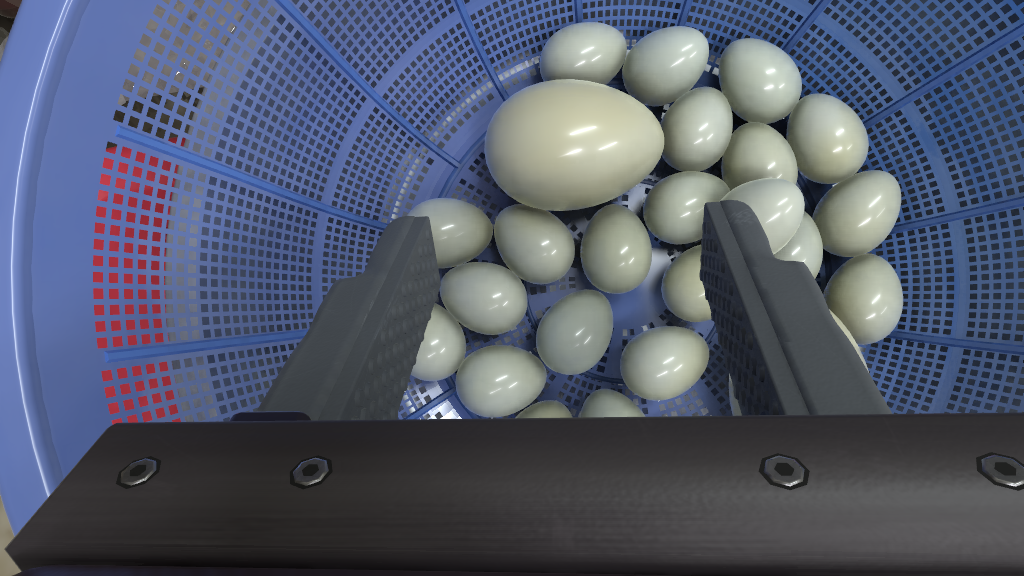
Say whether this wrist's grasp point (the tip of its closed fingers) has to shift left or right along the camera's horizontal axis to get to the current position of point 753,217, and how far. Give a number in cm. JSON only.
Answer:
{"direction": "right", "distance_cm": 3.9}

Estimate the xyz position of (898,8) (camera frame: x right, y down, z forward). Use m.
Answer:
(0.117, -0.085, 0.203)

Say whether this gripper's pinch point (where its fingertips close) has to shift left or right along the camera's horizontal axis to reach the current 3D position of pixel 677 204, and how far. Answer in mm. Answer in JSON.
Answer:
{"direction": "right", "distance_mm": 39}

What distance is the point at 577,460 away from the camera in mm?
72

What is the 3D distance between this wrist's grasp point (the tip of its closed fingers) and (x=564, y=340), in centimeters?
5.1

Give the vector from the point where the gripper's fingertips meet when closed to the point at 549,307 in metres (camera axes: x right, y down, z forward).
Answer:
(0.000, 0.017, 0.073)

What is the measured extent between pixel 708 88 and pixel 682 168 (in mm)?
27

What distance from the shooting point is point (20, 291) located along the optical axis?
0.129m

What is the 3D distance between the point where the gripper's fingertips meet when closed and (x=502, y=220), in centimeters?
5.6

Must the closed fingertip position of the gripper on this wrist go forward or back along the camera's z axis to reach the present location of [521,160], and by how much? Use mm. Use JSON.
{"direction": "forward", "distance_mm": 34}

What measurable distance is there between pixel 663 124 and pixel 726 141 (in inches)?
0.81

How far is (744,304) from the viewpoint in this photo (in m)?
0.117

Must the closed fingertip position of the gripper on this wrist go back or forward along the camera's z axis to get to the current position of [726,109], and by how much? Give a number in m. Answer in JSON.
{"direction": "forward", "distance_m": 0.050}

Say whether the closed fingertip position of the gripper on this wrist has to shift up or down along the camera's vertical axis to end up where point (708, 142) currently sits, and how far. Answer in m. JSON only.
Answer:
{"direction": "up", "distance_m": 0.035}

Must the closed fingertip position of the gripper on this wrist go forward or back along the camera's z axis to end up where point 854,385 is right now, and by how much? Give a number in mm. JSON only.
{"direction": "back", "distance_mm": 67}

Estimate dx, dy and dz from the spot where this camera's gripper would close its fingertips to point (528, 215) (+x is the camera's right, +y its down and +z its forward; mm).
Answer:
(-8, -13, 49)

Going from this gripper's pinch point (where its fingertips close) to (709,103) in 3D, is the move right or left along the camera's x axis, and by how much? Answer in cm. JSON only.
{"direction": "right", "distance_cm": 4.9}

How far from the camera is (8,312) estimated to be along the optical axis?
0.128 m

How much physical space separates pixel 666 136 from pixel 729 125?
0.066 ft

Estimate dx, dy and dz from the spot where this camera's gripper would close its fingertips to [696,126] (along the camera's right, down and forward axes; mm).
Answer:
(45, -40, 46)
